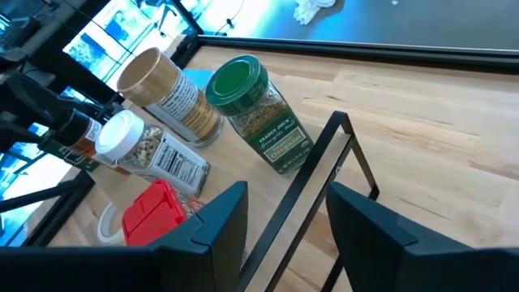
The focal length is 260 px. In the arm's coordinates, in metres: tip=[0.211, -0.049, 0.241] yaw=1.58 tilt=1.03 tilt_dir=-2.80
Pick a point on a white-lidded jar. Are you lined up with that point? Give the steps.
White-lidded jar: at (134, 142)
Spot straight below the gripper: (379, 275)
Offset right in the image: about -0.144 m
Offset up in the image: about 0.079 m
Image right, in the arm's axes = (cos(yaw), sin(yaw)) = (cos(1.58), sin(1.58)) = (-0.009, 1.000)
Image up, in the arm's axes = (-sin(yaw), cos(yaw)) = (-1.000, -0.009)
Move = offset right * image right + offset up * image up = -0.144 * (-0.009, 1.000) + 0.079 * (-1.000, -0.009) = (-0.078, -0.145) m
Goal = tip + move = (0.211, -0.049) + (-0.078, -0.145) = (0.133, -0.194) m
Distance to move = sqrt((-0.078)^2 + (-0.145)^2) = 0.165 m
Lined up (within 0.02 m)? 0.165 >= 0.02, so no
